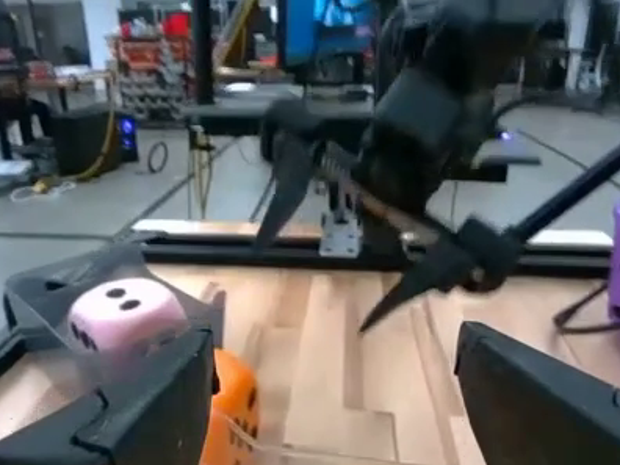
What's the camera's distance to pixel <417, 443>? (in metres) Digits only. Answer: 0.383
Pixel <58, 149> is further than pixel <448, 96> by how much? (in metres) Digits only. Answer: 3.734
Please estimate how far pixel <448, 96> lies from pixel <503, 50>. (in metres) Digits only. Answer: 0.044
